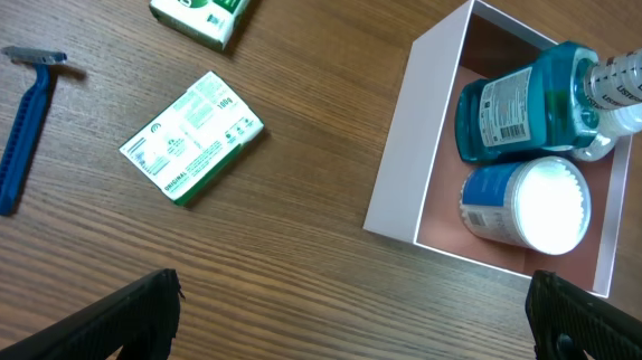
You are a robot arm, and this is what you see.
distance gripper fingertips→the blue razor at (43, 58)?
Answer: It measures 266 mm.
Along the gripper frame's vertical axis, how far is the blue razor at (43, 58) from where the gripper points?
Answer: Go 28 mm up.
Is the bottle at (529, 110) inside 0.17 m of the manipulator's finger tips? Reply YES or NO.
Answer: NO
